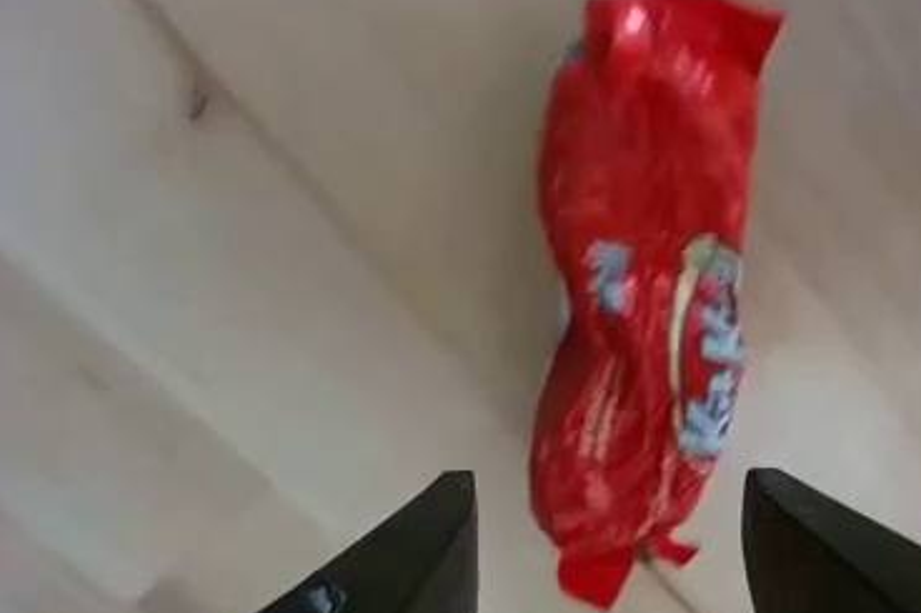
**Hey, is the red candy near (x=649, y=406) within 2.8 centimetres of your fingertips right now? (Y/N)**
Y

